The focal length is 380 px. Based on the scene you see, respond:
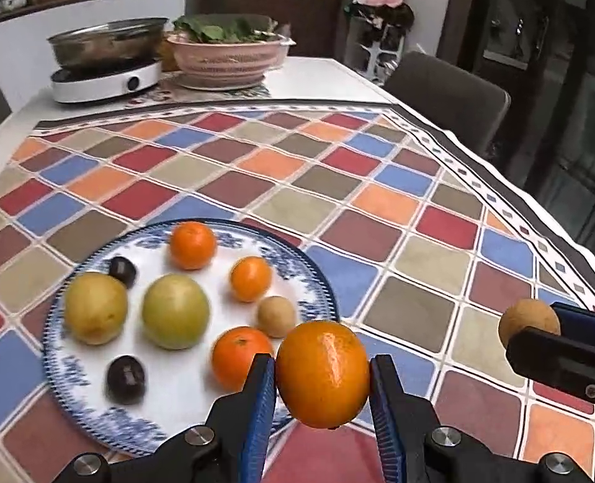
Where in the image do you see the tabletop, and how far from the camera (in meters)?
(413,307), 0.299 meters

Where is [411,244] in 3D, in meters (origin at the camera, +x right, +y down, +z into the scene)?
(0.112, 0.002, 0.367)

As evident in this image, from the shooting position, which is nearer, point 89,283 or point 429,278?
point 89,283

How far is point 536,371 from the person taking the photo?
0.113m

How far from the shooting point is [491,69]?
1781mm

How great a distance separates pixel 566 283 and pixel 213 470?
42.0cm

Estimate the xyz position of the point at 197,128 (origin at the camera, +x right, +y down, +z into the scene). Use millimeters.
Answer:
(-153, -174, 552)

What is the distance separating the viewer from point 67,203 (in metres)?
0.375

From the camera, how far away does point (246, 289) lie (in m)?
0.269

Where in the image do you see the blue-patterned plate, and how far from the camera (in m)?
[78, 380], 0.204 m

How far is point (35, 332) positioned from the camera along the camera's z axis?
23.8 centimetres

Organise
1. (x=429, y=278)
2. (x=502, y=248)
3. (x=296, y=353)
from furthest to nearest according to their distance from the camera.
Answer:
(x=502, y=248)
(x=429, y=278)
(x=296, y=353)

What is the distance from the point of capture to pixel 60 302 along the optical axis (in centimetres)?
24.8

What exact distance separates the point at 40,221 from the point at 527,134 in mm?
1692

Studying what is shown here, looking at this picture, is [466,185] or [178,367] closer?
[178,367]

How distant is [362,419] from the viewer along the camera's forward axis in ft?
0.707

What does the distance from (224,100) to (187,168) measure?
28.1 centimetres

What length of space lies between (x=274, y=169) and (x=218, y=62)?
334 millimetres

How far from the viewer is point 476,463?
0.062 metres
